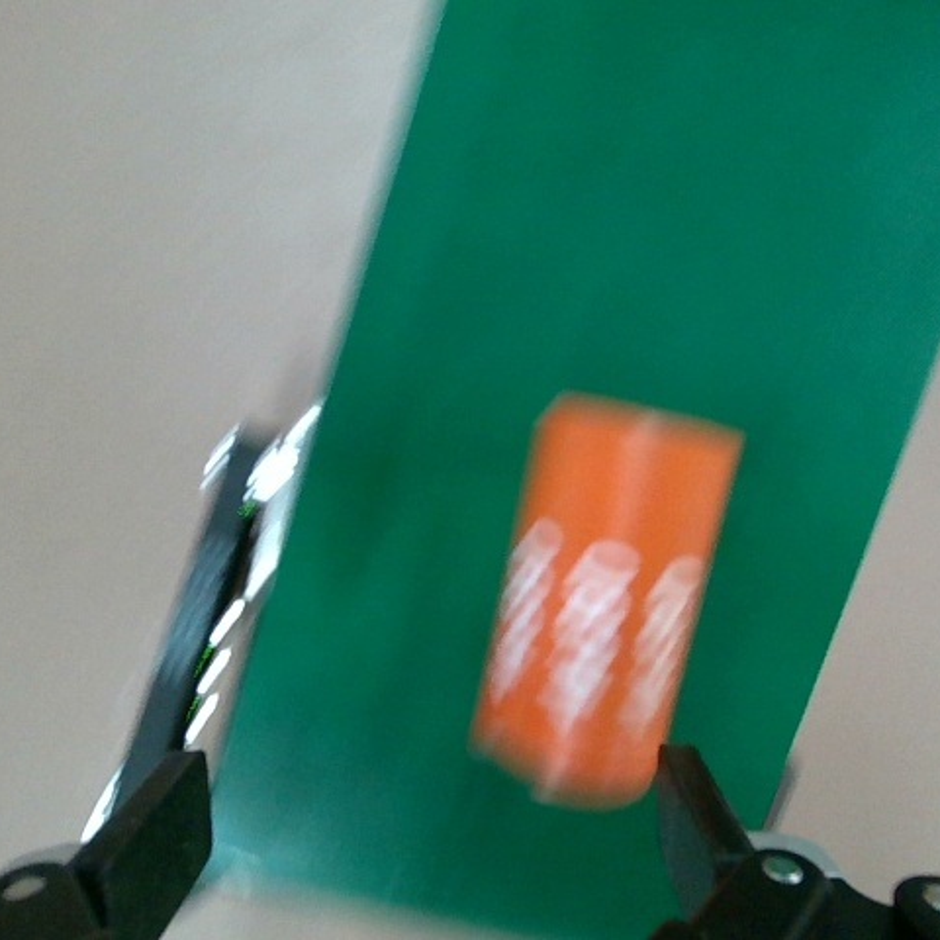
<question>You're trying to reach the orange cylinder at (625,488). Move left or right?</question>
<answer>Right.</answer>
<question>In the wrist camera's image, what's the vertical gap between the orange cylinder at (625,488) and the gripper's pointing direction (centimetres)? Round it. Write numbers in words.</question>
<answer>Up six centimetres.</answer>
